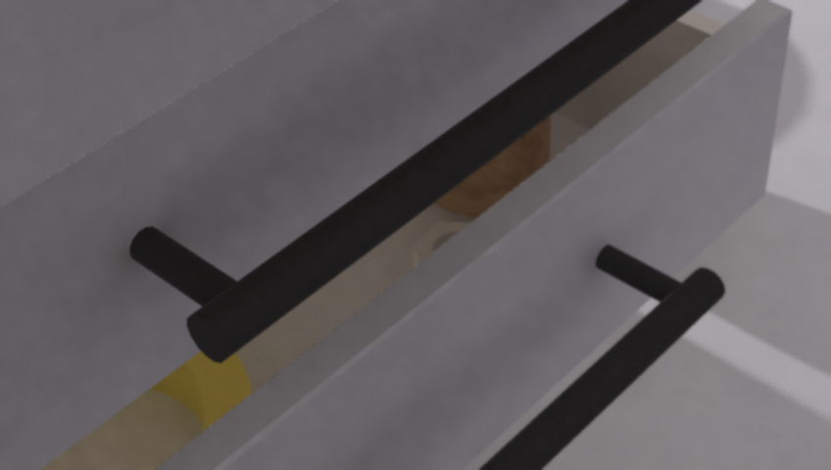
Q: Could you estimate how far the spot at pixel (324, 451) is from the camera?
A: 36.0 cm.
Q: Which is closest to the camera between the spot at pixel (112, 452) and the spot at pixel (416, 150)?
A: The spot at pixel (416, 150).
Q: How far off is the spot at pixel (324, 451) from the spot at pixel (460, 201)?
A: 15.6 cm.
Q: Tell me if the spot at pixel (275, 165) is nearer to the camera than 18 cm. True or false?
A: False.
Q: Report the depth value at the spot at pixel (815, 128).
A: 71.6 cm.
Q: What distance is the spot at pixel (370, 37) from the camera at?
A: 32.5 cm.
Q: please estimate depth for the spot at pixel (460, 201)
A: 49.7 cm.
